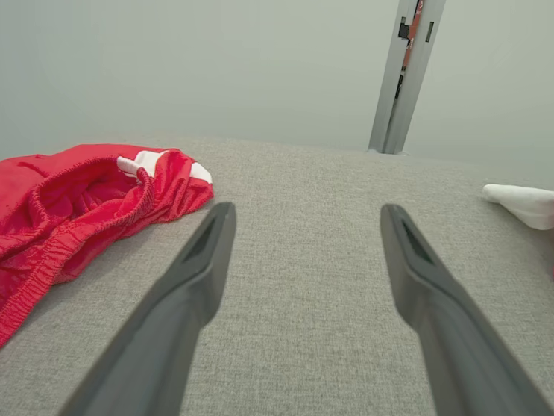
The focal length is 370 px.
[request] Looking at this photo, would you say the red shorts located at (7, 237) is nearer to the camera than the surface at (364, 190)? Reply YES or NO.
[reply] YES
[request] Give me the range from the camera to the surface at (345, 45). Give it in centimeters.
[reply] Estimated at 64.8 centimeters.
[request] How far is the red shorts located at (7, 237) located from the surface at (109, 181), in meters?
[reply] The distance is about 0.093 meters.
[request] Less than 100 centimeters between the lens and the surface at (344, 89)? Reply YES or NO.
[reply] YES
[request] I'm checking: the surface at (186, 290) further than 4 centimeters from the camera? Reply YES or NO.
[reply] YES
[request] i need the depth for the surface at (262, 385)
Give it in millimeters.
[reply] Somewhere near 196 millimeters.
